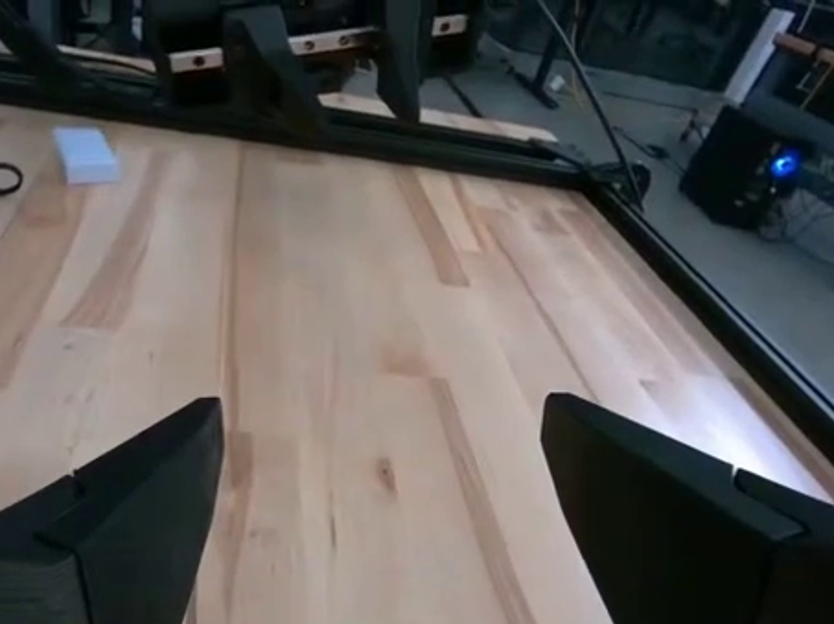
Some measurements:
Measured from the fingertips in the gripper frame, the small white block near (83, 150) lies 20 centimeters left, 2 centimeters up and 35 centimeters forward.
